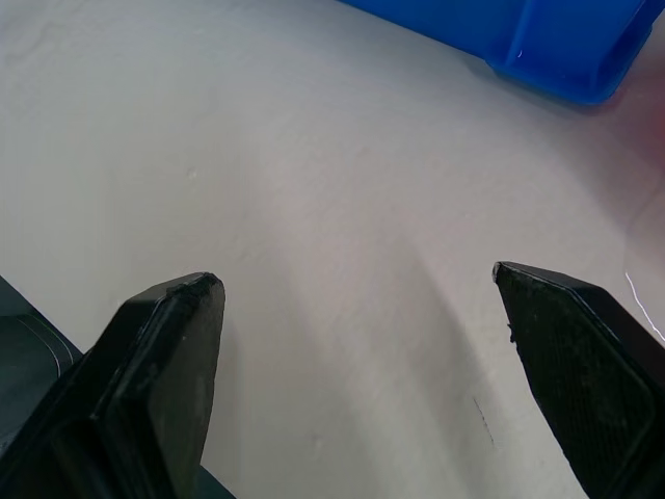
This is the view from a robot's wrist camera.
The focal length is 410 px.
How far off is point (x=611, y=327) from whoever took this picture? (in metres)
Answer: 0.063
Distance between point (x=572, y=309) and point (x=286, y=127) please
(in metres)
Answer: 0.140
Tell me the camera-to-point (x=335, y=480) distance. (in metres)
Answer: 0.122
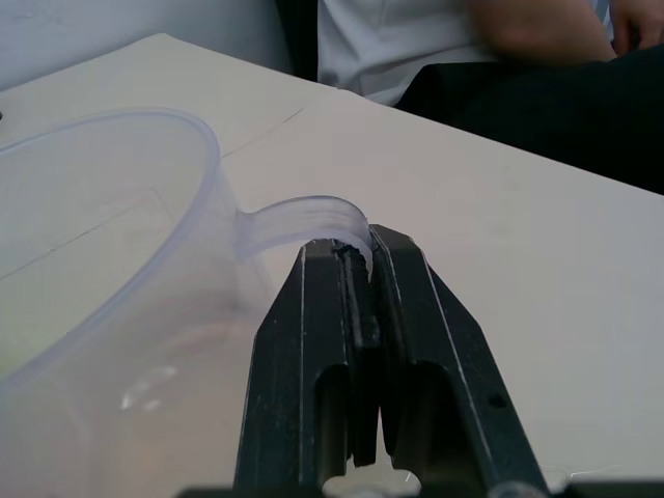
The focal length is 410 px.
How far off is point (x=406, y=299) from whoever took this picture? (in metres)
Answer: 0.065
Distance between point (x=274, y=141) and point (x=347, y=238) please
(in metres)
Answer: 0.258
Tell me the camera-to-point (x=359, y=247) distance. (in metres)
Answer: 0.084
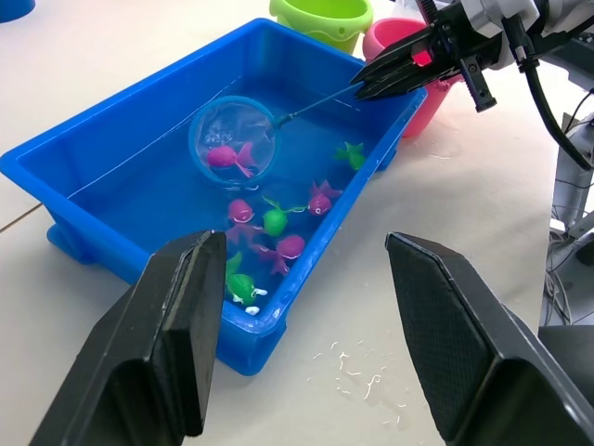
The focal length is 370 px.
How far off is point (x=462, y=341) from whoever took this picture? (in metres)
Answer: 0.062
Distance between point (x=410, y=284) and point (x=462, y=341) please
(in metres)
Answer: 0.024
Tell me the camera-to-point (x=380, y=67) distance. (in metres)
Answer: 0.303
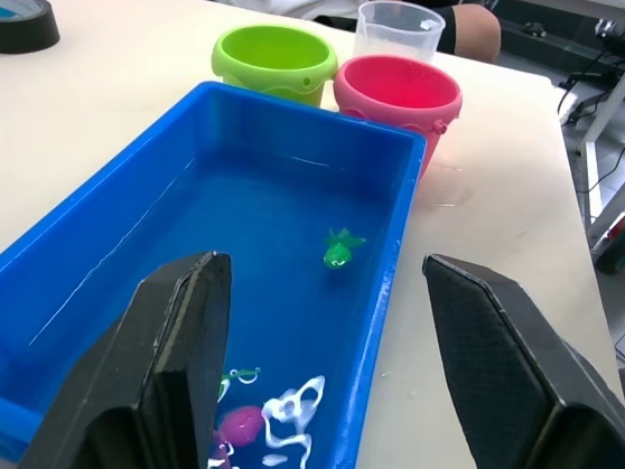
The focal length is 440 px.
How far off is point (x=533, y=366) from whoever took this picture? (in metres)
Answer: 0.060
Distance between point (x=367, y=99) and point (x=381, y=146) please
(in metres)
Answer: 0.041
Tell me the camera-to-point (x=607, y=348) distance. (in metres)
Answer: 0.319
